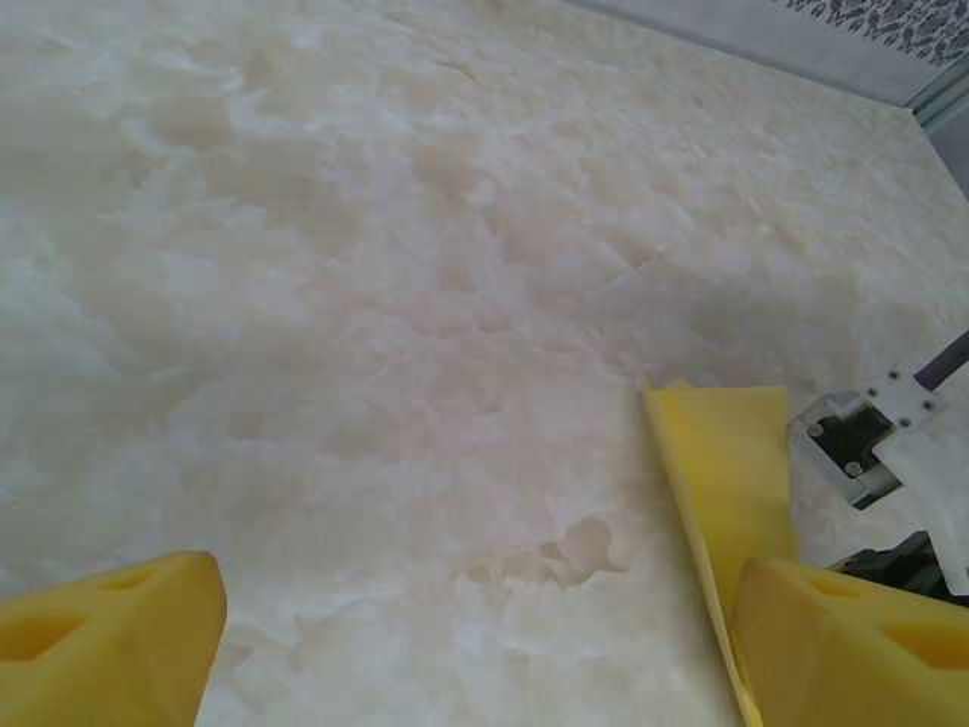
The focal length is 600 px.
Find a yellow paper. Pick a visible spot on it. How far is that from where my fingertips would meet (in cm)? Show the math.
Where the fingertips would meet: at (479, 585), depth ~ 9.4 cm
Yellow paper: at (724, 477), depth ~ 29.3 cm
Forward = object depth - fingertip depth = 29.3 - 9.4 = 19.9 cm
Right of the fingertips ~ 12.3 cm
Down from the fingertips ~ 2.0 cm
Straight-line distance = sqrt(forward**2 + right**2 + down**2) = sqrt(19.9**2 + 12.3**2 + 2.0**2) = 23.5 cm
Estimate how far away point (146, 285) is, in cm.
24.6
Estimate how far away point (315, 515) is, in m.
0.233
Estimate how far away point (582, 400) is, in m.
0.309
